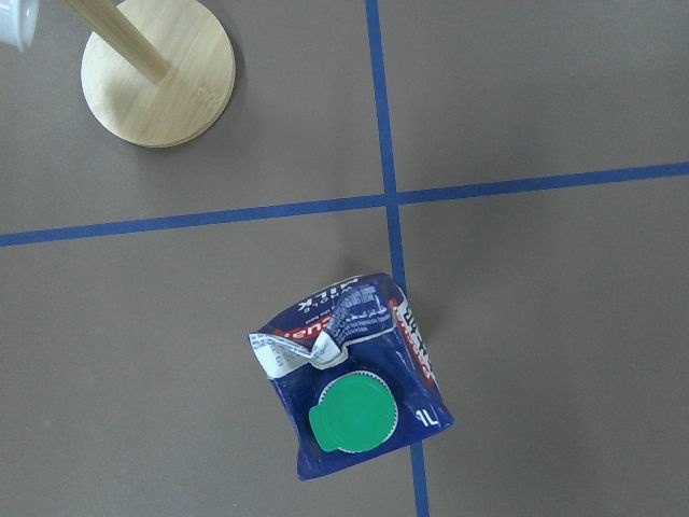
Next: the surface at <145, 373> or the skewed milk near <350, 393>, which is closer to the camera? skewed milk near <350, 393>
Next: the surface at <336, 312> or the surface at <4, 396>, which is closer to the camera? surface at <336, 312>
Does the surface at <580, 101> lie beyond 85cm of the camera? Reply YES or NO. NO
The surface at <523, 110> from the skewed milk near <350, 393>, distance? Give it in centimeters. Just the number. 29.6
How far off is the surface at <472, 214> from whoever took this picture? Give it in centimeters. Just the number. 40.1
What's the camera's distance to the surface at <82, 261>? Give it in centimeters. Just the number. 42.1
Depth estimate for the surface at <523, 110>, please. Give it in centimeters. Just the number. 40.1
